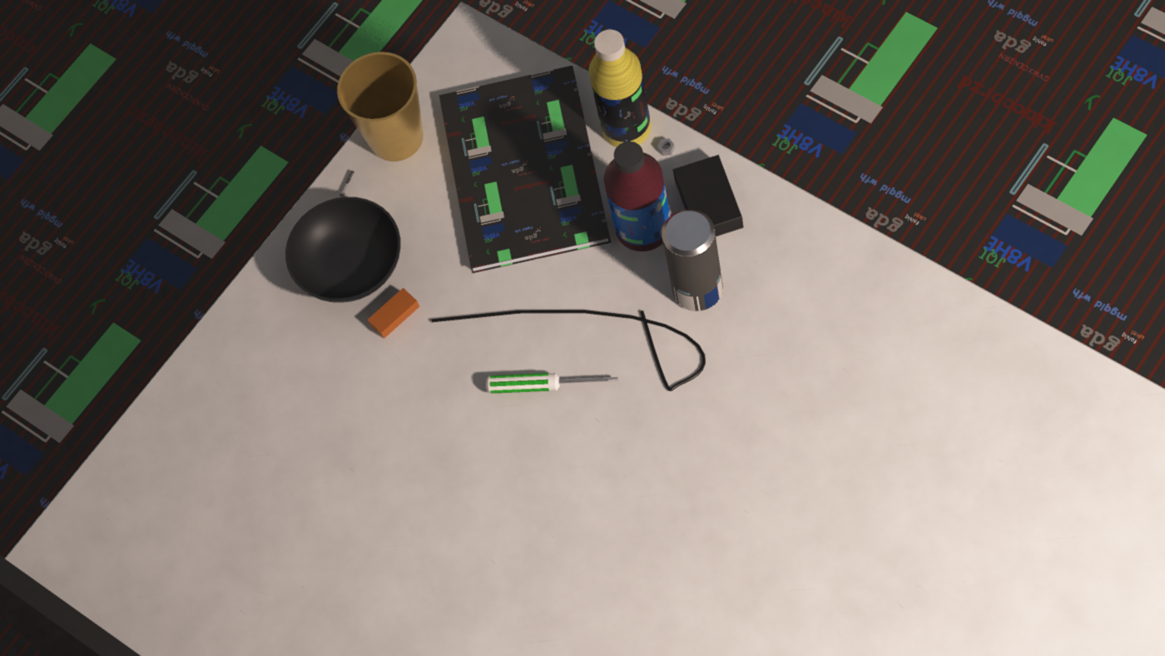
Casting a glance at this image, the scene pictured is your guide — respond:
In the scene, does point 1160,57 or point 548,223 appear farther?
point 1160,57

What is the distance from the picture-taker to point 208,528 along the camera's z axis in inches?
94.27

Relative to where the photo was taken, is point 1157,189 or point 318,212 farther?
point 1157,189

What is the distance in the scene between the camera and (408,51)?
10.953 ft

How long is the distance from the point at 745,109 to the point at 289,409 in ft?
3.370

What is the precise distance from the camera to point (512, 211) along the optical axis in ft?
8.197

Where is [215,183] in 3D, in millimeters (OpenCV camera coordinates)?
(-518, -204, 3282)

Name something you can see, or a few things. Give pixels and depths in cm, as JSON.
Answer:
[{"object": "cup", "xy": [380, 98], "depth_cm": 255.1}, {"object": "nut", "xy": [666, 151], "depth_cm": 251.2}]

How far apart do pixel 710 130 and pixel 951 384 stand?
3.086ft

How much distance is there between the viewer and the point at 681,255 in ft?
7.603

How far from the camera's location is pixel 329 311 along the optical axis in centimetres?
248.6

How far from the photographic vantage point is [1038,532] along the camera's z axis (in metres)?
2.285

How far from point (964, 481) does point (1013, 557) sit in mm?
92

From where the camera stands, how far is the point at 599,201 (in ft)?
8.173

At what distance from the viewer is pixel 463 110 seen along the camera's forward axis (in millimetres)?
2561

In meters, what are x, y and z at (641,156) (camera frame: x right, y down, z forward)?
(0.059, -0.172, 2.343)

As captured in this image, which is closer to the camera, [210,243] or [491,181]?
[491,181]

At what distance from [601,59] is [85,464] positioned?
68.6 cm
